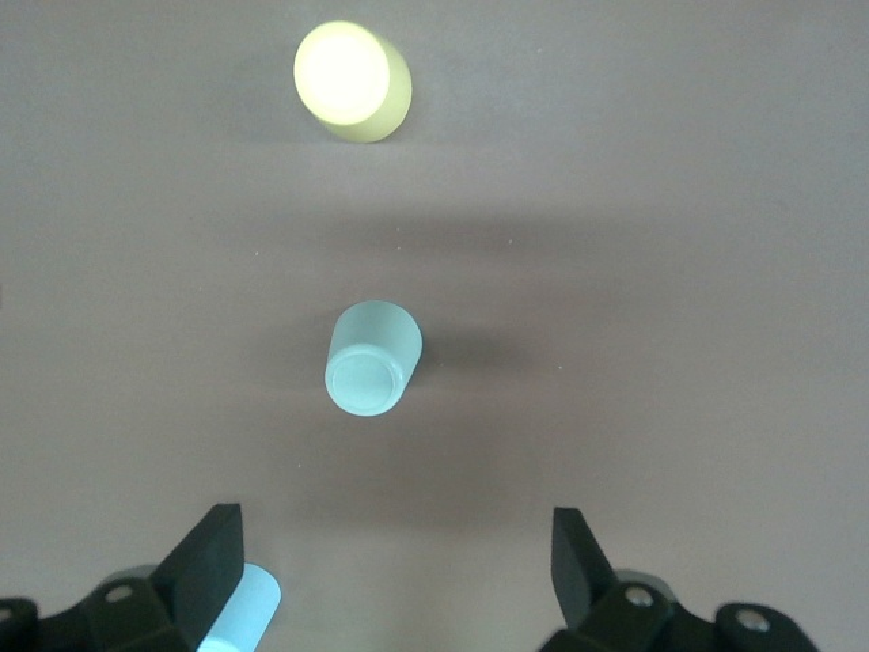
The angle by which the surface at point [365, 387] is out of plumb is 89°.
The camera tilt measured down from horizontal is 71°.
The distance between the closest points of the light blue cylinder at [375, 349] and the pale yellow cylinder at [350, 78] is 121mm.
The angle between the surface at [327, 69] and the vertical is 85°.
